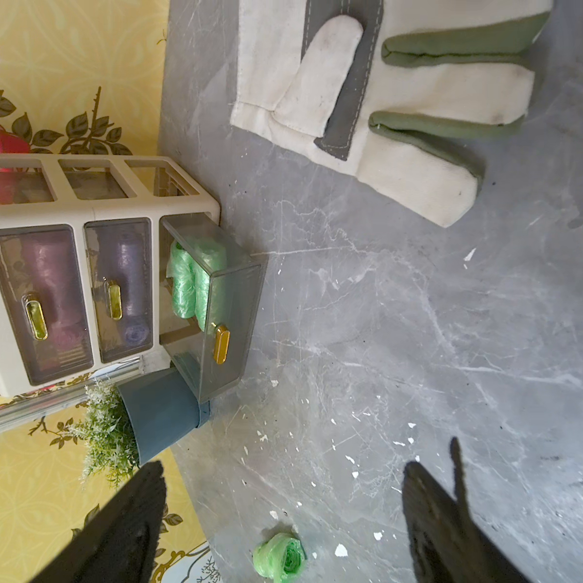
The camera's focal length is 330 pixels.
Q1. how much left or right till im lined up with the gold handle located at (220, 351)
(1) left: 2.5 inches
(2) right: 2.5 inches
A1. 1

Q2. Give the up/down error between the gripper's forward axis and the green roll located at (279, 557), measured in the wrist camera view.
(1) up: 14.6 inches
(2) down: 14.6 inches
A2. 2

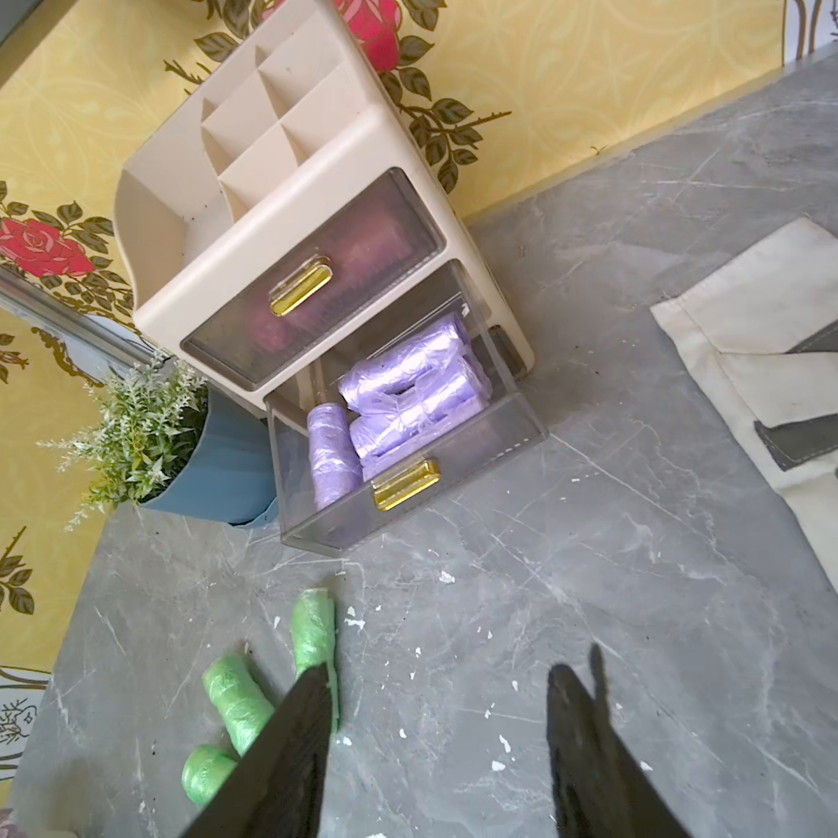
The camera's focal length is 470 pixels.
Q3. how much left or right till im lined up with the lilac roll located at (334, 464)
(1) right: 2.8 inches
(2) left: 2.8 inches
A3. 2

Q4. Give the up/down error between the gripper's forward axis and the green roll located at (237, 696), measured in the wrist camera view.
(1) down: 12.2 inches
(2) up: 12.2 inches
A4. 1

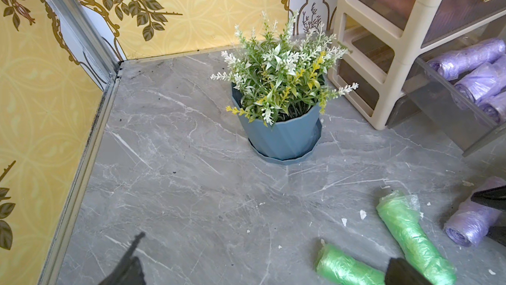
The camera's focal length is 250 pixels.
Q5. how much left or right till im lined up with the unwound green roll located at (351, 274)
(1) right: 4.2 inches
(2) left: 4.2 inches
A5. 1

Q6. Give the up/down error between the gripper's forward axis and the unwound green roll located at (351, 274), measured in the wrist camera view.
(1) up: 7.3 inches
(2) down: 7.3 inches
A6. 2

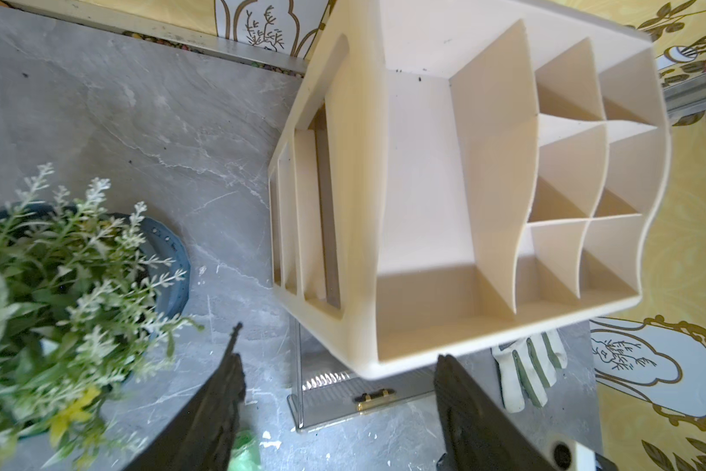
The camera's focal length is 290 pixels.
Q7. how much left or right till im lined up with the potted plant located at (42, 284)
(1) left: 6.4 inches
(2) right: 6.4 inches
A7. 1

